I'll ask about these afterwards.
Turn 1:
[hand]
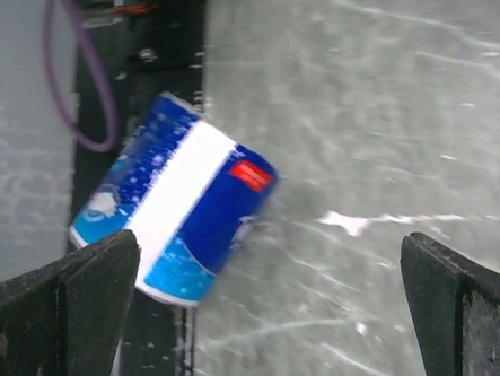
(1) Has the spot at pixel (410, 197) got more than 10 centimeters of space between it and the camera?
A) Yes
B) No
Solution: A
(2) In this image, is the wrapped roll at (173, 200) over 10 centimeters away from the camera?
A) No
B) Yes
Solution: B
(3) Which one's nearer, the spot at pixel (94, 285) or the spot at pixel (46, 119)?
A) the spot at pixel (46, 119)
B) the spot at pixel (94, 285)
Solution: B
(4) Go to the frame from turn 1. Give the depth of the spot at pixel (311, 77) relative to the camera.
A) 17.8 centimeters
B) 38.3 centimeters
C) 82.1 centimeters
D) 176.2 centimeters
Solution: B
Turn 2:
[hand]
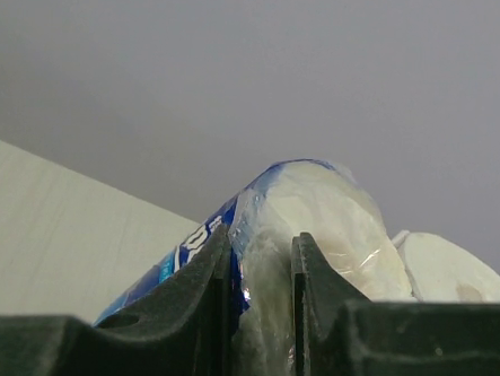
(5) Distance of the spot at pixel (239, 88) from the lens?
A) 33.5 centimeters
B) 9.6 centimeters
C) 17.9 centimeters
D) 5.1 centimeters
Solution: A
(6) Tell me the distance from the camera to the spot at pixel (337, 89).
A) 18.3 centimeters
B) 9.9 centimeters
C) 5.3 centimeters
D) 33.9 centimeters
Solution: D
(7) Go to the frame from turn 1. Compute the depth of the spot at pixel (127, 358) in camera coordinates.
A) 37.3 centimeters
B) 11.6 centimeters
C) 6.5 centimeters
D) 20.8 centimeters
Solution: A
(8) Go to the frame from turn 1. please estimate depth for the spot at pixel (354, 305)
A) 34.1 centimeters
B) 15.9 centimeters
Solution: A
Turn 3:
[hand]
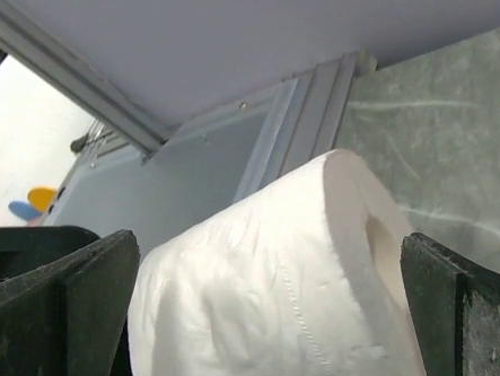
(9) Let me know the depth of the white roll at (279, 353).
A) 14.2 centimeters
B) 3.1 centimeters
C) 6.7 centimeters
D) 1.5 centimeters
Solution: A
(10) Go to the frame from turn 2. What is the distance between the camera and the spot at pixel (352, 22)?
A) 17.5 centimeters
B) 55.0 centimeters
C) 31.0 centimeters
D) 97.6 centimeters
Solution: C
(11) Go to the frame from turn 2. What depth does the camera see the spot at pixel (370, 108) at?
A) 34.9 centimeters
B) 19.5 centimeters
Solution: A
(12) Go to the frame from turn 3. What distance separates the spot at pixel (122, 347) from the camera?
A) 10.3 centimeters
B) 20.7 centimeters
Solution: B
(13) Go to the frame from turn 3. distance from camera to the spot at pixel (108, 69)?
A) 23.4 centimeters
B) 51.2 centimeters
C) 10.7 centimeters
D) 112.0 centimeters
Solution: B
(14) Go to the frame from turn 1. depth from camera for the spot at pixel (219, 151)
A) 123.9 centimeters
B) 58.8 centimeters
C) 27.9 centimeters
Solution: C
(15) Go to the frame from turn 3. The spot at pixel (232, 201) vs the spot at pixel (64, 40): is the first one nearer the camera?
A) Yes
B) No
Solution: A
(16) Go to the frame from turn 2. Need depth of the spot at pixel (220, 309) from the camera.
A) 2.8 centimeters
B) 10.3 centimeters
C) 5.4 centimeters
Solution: B
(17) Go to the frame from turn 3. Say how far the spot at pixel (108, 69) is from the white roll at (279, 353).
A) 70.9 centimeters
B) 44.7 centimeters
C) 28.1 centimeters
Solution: B
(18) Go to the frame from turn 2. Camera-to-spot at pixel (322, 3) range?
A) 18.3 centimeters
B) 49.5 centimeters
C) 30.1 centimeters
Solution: C
